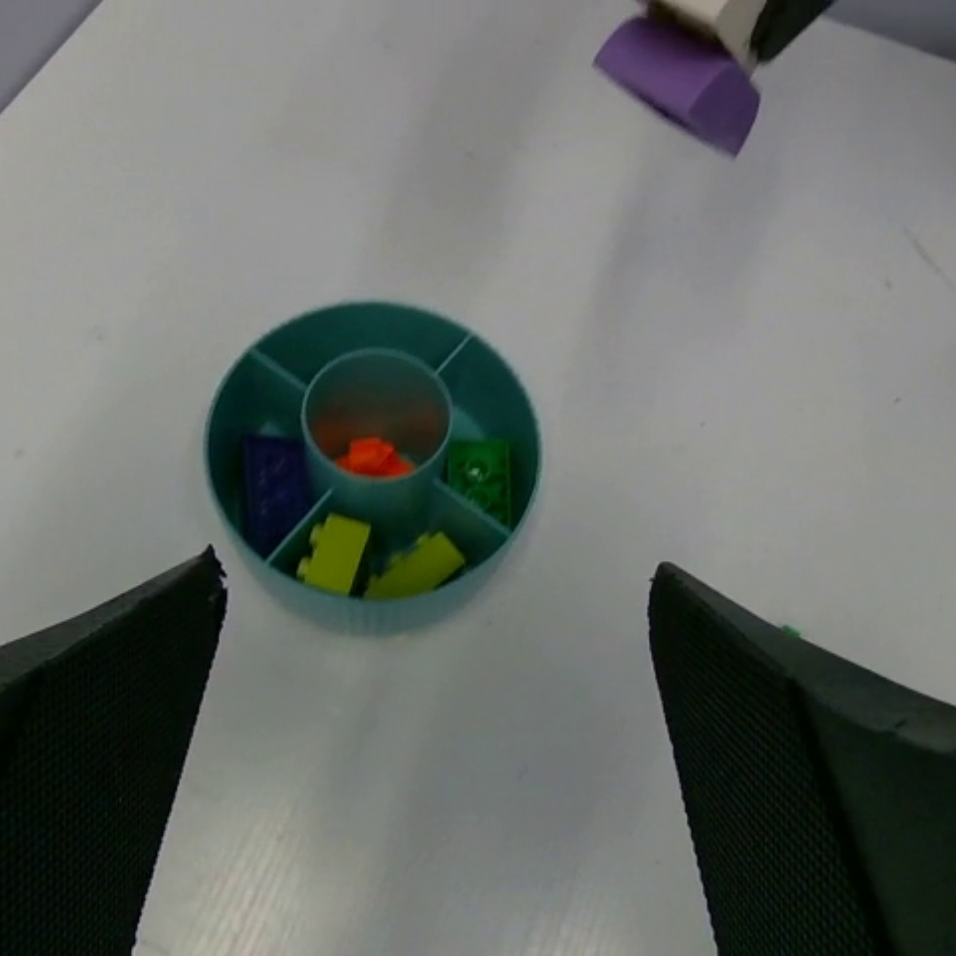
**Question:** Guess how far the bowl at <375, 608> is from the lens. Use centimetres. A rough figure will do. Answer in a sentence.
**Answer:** The depth is 32 cm.

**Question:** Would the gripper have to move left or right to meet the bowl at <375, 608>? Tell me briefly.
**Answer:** Looks like left.

